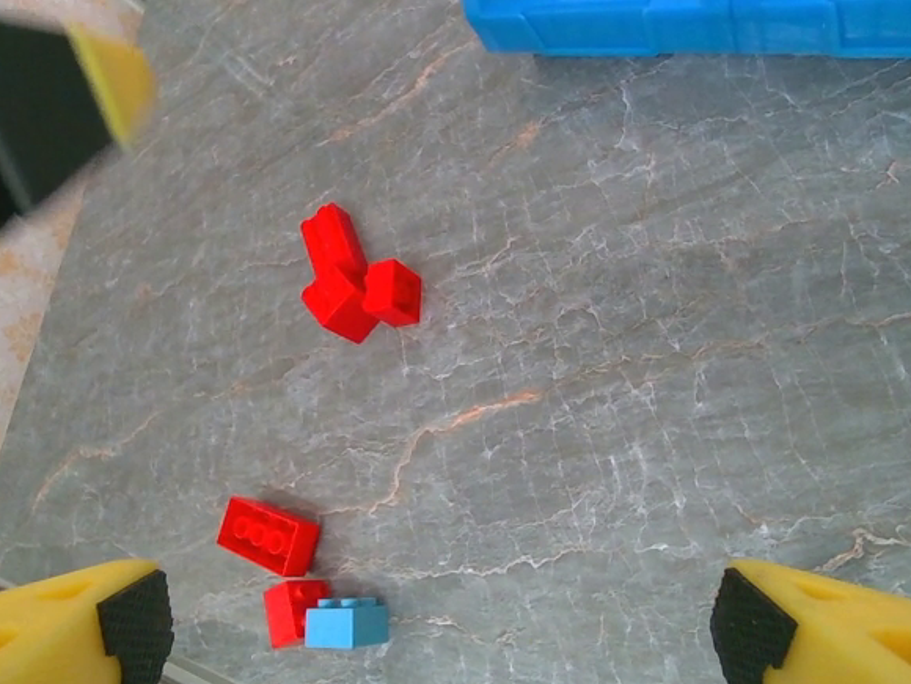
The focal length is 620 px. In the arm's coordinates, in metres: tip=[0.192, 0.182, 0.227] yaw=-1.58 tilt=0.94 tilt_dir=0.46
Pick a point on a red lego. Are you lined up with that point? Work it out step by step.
Red lego: at (263, 533)
Going straight down, the gripper lands at: (703, 581)
Error right in the picture ~ -0.246 m
Error up in the picture ~ 0.029 m
Picture right, in the arm's axes = (cos(yaw), sin(yaw)) = (cos(-1.58), sin(-1.58)) = (-0.009, -1.000)
Picture up, in the arm's axes = (-sin(yaw), cos(yaw)) = (1.000, -0.009)
Move = error right * picture right + error up * picture up = -0.246 * (-0.009, -1.000) + 0.029 * (1.000, -0.009) = (0.031, 0.246) m
Target = tip + move = (0.192, 0.182) + (0.031, 0.246) = (0.223, 0.428) m
Distance to move = sqrt(0.031**2 + 0.246**2) = 0.248 m
Lined up (within 0.02 m)? 0.248 >= 0.02, so no
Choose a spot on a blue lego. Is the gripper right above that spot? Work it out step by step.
Blue lego: at (349, 621)
Going straight down, the gripper lands at: (703, 581)
Error right in the picture ~ -0.168 m
Error up in the picture ~ -0.019 m
Picture right, in the arm's axes = (cos(yaw), sin(yaw)) = (cos(-1.58), sin(-1.58)) = (-0.009, -1.000)
Picture up, in the arm's axes = (-sin(yaw), cos(yaw)) = (1.000, -0.009)
Move = error right * picture right + error up * picture up = -0.168 * (-0.009, -1.000) + (-0.019) * (1.000, -0.009) = (-0.017, 0.168) m
Target = tip + move = (0.192, 0.182) + (-0.017, 0.168) = (0.175, 0.350) m
Distance to move = sqrt((-0.017)**2 + 0.168**2) = 0.169 m
Lined up (within 0.02 m)? 0.169 >= 0.02, so no
